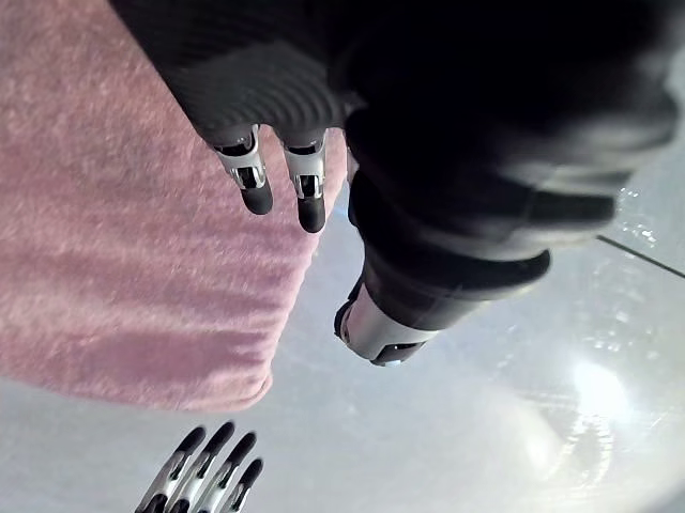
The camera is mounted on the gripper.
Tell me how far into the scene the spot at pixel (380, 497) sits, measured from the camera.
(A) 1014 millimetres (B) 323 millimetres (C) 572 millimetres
(C)
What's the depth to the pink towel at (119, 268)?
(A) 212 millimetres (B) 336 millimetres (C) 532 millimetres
(A)
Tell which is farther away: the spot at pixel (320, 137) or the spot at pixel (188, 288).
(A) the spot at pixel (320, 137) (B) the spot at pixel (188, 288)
(B)
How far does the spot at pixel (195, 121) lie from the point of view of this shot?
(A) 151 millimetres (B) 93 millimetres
(B)
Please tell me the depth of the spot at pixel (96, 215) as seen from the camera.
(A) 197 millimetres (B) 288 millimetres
(A)
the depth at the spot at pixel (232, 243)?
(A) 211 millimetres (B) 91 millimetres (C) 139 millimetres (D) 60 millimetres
(A)
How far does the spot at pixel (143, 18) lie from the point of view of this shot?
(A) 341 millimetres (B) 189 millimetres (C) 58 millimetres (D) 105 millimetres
(C)
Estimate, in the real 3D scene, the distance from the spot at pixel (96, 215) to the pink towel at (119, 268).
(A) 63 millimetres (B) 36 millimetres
(B)
